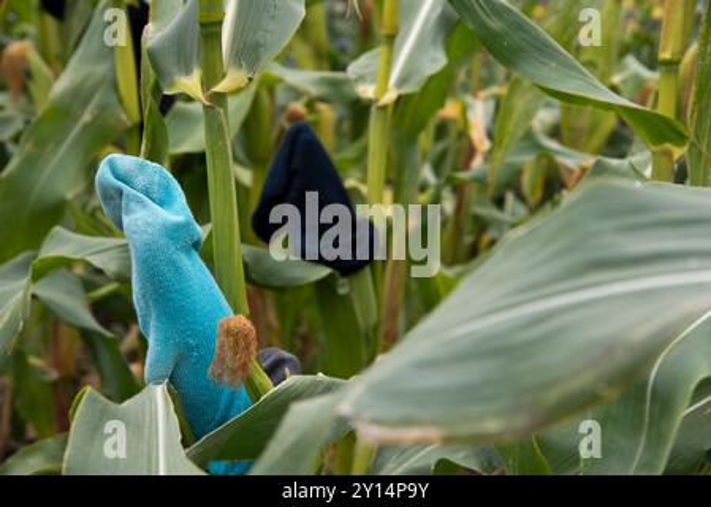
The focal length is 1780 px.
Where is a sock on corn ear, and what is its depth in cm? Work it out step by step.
Position in the image: (170, 289)
Endpoints: (129, 159), (230, 469)
Size in the image = sqrt((230 - 129)^2 + (469 - 159)^2) = 326 px
Physical size: about 27.0 cm
Distance = focal length * physical size / size in the image = 1780 * 27.0 / 326 = 147.4 cm
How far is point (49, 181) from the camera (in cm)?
218.0
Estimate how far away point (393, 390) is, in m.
1.10
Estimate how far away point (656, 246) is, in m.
1.21
